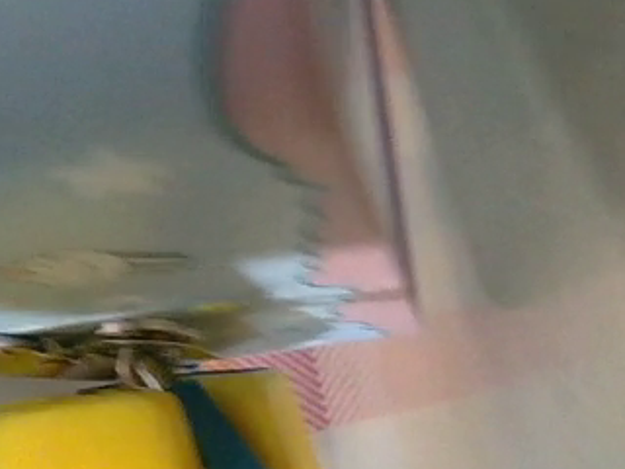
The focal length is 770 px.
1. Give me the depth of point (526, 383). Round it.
approx. 16 cm
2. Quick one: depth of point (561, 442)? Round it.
approx. 14 cm
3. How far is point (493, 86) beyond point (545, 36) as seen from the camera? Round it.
approx. 3 cm
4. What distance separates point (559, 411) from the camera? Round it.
approx. 14 cm
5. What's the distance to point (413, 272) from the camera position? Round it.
approx. 25 cm
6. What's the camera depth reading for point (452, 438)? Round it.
approx. 23 cm
